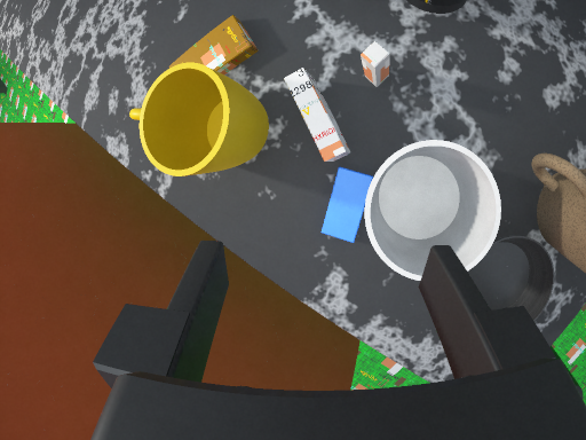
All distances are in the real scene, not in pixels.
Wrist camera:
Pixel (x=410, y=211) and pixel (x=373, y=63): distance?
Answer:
119 millimeters
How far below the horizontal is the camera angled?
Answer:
70 deg
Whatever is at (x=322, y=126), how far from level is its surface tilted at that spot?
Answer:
0 deg
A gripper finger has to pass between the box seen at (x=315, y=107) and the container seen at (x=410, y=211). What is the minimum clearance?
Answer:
27 millimeters
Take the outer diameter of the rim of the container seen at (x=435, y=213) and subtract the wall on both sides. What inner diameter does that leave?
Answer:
76 millimeters
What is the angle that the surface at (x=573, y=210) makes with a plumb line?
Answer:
3 deg
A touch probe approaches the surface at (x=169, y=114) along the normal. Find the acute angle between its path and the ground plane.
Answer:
2 deg
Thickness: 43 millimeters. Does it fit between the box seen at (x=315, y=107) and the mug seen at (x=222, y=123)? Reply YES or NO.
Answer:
NO
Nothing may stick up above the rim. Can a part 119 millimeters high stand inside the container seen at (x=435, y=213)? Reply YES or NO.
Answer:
NO
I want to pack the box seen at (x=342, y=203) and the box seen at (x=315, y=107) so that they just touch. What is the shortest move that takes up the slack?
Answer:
6 millimeters
